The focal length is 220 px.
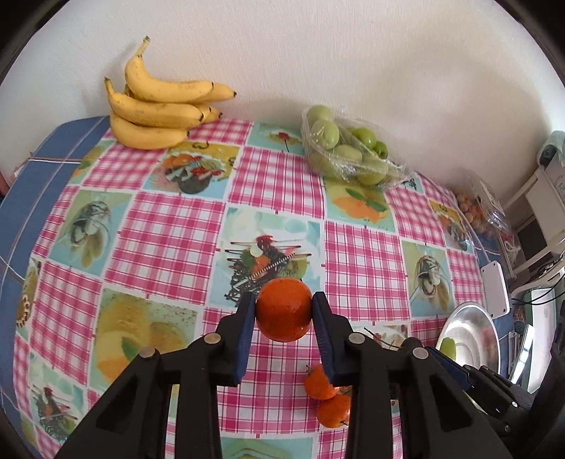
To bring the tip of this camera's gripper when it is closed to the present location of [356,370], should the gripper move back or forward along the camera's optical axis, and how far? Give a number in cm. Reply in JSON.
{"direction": "back", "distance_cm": 6.6}

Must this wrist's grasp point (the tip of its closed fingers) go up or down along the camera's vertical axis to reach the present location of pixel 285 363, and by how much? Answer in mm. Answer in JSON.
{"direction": "down", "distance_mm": 83}

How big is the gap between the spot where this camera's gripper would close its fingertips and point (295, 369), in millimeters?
107

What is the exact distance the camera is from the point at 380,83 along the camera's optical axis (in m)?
0.280

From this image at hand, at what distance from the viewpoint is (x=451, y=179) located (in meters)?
0.407

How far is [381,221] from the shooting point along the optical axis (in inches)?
11.79

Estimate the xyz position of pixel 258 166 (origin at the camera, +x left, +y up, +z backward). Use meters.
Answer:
(0.034, 0.111, -0.303)

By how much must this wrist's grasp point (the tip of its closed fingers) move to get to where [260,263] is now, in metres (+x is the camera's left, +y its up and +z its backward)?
(0.023, 0.012, -0.102)

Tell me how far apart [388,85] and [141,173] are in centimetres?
43.6

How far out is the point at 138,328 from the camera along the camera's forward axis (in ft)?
0.555

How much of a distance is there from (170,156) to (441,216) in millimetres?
517

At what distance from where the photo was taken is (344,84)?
29.5 centimetres

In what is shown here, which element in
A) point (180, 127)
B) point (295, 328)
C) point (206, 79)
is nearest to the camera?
point (295, 328)

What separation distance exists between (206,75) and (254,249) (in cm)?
32.1

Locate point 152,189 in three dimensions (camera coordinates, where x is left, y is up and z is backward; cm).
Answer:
(17.1, 7.0, -24.3)

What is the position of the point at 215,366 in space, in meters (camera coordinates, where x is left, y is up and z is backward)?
(0.024, -0.045, -0.067)

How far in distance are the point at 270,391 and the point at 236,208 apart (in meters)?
0.206

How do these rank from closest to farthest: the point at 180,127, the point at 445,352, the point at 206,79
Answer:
the point at 445,352 < the point at 180,127 < the point at 206,79

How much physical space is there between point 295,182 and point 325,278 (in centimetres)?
14.3

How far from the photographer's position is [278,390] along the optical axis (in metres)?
0.173

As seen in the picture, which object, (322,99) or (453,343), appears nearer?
(453,343)

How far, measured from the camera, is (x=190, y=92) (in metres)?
0.248

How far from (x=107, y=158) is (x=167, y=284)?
0.857 ft

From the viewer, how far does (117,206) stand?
0.221m

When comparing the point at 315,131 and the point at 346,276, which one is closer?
the point at 346,276

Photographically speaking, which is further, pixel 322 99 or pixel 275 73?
pixel 322 99

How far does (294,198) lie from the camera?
0.928 ft
